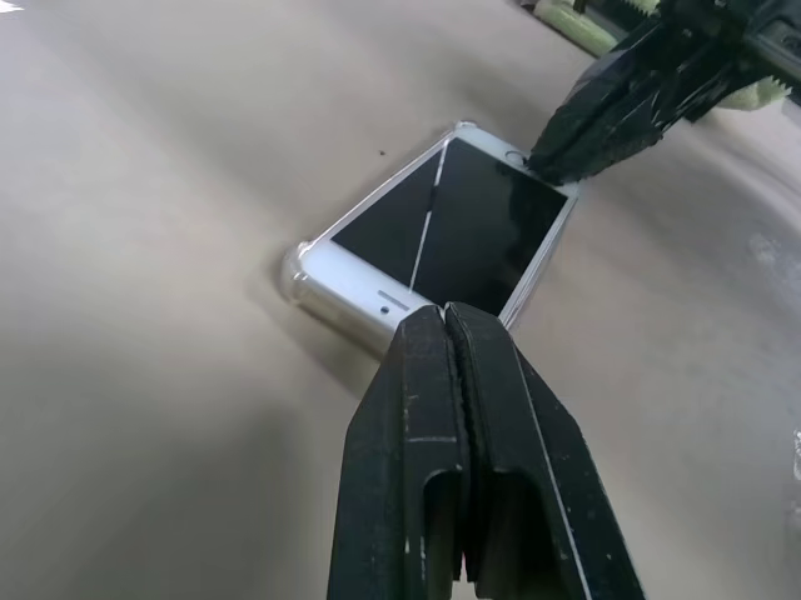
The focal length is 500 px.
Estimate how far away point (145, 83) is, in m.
0.148
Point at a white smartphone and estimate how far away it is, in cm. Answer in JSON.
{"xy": [379, 263], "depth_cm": 12.9}
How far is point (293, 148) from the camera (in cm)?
15.5
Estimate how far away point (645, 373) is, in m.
0.152
